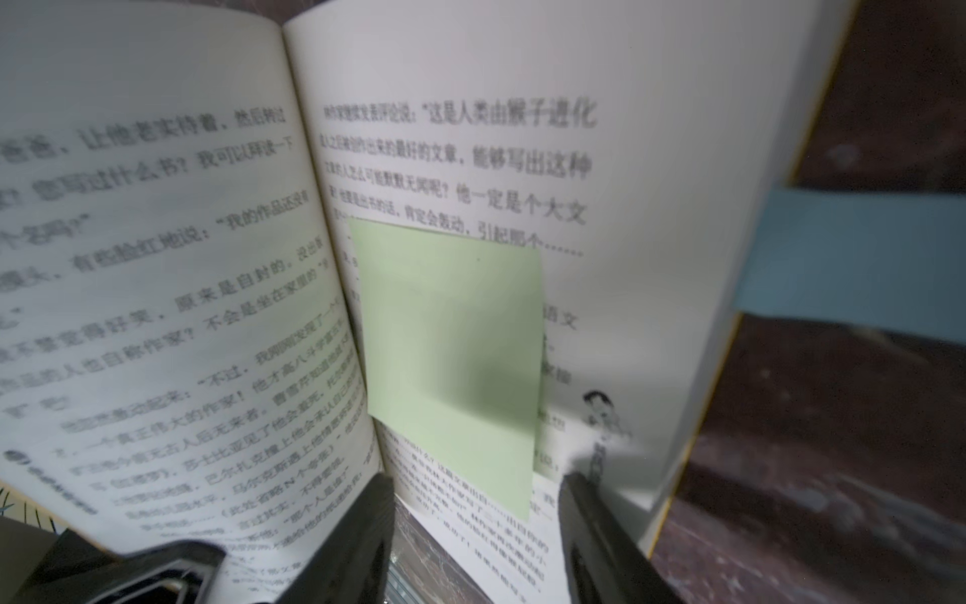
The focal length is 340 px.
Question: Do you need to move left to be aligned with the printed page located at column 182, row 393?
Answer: Yes.

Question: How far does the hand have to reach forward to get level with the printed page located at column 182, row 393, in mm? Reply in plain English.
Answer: To be level with the printed page located at column 182, row 393, the gripper must still advance 14 mm.

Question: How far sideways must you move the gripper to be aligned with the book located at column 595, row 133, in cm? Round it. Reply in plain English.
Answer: To line the gripper up with the book located at column 595, row 133, it needs to move 2 cm right.

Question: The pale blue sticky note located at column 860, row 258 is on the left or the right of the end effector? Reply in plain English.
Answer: The pale blue sticky note located at column 860, row 258 lies to the gripper's right.

